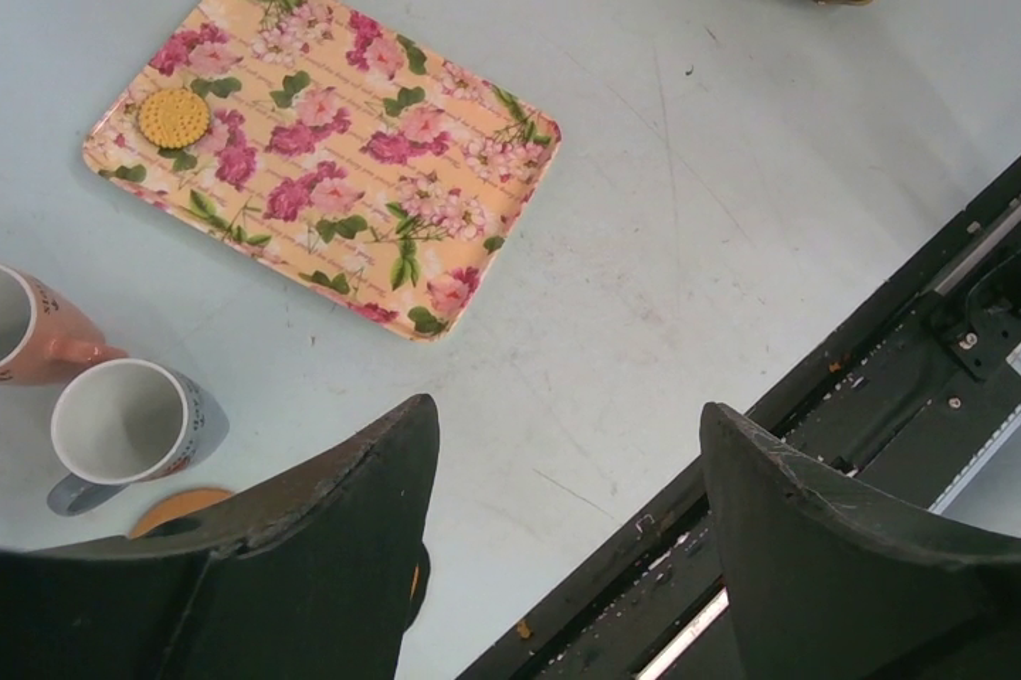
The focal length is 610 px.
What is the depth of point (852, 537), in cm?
6.9
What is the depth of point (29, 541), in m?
0.386
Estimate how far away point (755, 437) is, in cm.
11.2
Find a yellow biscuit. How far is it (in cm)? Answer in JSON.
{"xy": [173, 114], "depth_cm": 45.1}
